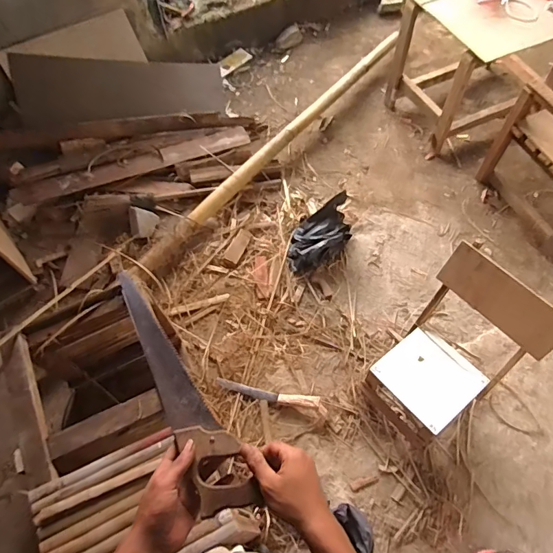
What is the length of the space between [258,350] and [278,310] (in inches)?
7.52

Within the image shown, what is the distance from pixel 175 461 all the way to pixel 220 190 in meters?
1.535

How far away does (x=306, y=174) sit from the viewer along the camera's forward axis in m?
2.109

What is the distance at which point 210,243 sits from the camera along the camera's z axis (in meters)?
1.851

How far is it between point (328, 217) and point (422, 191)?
0.541 meters

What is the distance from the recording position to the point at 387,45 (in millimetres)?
2404

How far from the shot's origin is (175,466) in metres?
0.503

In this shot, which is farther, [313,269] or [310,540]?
[313,269]

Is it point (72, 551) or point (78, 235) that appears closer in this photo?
point (72, 551)

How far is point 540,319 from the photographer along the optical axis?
3.895ft

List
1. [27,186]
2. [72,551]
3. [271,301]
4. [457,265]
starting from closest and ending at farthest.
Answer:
[72,551], [457,265], [271,301], [27,186]

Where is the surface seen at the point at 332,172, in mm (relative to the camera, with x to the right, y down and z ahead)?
(275, -505, 2116)

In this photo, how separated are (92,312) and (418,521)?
1227 mm

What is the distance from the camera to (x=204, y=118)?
7.001ft

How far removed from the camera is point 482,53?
1780 millimetres

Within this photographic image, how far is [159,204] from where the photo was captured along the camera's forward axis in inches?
76.35

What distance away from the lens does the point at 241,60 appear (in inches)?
99.21

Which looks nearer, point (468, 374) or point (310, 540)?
point (310, 540)

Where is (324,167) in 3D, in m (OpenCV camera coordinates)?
(0.241, -0.537, 2.143)

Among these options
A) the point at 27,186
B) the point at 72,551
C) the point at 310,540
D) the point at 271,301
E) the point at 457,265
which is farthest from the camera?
the point at 27,186

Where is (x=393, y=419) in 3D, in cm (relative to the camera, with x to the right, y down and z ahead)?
(41.6, 50.7, 145.3)

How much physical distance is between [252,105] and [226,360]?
4.832 feet

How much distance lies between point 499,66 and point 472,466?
2.082m
